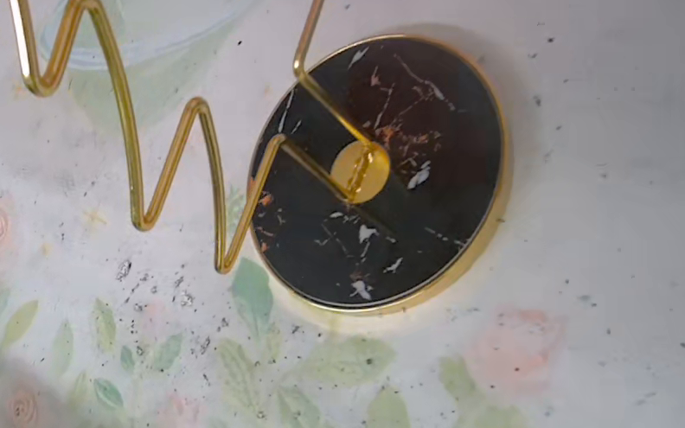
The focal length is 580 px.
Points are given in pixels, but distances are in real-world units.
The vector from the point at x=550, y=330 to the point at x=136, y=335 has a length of 27.8 centimetres.
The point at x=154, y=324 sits 41.8 centimetres from the camera.
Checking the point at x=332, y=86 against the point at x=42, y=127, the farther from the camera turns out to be the point at x=42, y=127.
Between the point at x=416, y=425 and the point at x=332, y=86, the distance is 19.7 centimetres.
